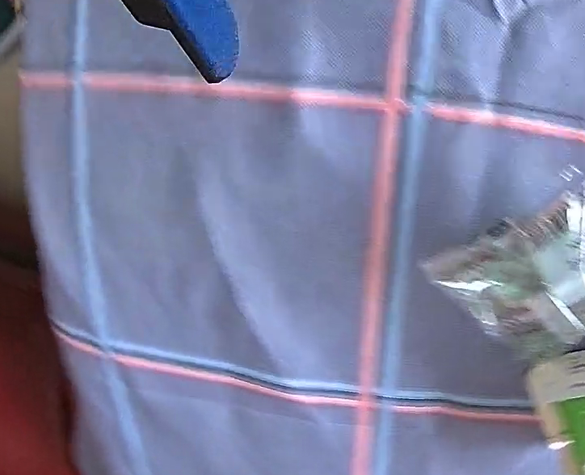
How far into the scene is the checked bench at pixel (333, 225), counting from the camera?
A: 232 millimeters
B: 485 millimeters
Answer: A
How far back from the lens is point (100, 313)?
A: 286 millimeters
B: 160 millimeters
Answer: A
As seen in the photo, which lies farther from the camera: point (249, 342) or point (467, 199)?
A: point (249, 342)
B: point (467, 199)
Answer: A
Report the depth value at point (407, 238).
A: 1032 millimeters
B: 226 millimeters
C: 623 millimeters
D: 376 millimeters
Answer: B
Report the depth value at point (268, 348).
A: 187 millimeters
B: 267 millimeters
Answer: B
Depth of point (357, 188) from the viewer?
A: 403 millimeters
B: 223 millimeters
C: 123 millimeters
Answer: B
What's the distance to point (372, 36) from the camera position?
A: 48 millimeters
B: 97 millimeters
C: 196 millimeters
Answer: C
